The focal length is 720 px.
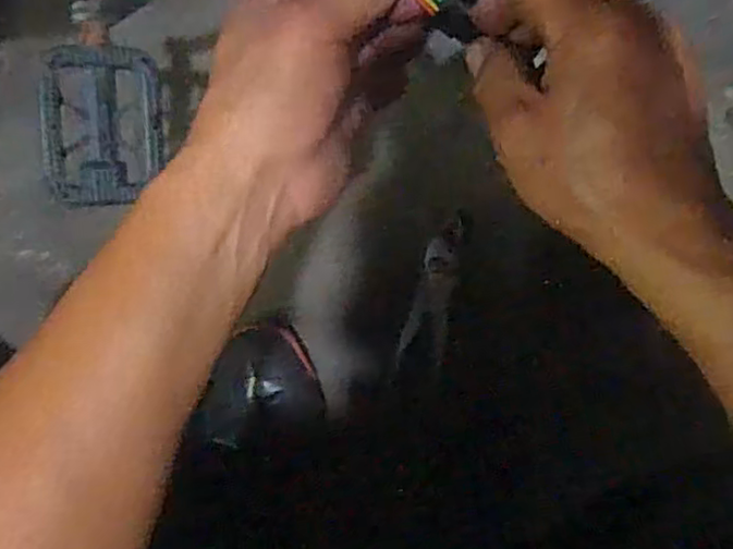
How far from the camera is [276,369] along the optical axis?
614 millimetres

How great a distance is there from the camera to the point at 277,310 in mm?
617

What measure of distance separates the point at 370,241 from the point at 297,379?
134 mm

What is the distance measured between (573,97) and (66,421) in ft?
0.654

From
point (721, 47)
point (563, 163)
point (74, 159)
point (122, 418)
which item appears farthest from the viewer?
point (721, 47)

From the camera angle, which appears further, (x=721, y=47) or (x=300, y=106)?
(x=721, y=47)

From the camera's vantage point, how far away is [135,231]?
247 millimetres

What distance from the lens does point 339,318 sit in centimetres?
62.3

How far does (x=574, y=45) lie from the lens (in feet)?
0.827

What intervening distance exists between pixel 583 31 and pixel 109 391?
0.655 ft

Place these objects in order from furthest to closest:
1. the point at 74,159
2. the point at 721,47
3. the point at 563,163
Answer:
the point at 721,47 → the point at 74,159 → the point at 563,163

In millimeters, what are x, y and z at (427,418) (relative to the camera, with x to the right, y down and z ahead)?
(51, 121, 611)

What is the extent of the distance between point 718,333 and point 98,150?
34.8cm

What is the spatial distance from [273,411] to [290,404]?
1.5 centimetres

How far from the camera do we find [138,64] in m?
0.427

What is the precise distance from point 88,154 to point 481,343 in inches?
13.32

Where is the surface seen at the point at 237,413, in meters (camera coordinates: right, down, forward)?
(-0.108, 0.116, 0.602)

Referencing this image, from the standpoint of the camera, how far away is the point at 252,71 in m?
0.260

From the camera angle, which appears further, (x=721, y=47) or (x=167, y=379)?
(x=721, y=47)

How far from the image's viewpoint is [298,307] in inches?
24.45

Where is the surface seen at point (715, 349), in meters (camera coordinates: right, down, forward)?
(0.119, 0.025, 0.253)

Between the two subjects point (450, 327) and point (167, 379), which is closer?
point (167, 379)

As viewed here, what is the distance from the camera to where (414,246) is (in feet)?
2.012
